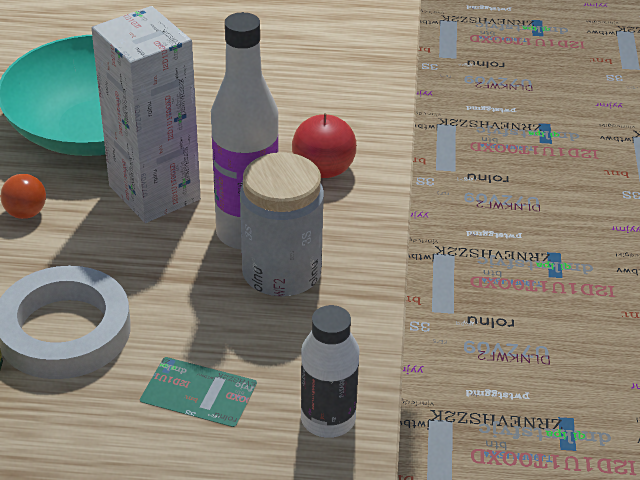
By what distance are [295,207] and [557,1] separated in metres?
2.017

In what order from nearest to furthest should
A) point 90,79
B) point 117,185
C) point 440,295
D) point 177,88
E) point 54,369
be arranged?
1. point 54,369
2. point 177,88
3. point 117,185
4. point 90,79
5. point 440,295

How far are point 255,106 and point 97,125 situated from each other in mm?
291

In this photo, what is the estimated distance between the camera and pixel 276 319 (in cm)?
117.3

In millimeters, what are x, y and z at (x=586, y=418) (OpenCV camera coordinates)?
(417, 279, 2065)

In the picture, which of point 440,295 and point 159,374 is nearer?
point 159,374

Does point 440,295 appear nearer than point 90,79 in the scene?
No

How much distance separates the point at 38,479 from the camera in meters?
1.036

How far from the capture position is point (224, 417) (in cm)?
108.6

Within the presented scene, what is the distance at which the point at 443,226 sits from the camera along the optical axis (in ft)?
7.883

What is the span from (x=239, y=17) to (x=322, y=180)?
252 mm

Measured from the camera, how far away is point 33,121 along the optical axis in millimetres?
1367

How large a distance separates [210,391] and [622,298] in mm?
1314

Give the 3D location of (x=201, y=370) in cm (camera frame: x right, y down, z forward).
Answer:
(-10.1, 11.1, 112.4)

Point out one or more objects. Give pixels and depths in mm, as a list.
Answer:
- jar (281, 224): 1130 mm

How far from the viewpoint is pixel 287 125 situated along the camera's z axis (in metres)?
1.389

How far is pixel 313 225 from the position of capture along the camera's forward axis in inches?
45.20

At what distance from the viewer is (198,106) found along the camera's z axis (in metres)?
1.411
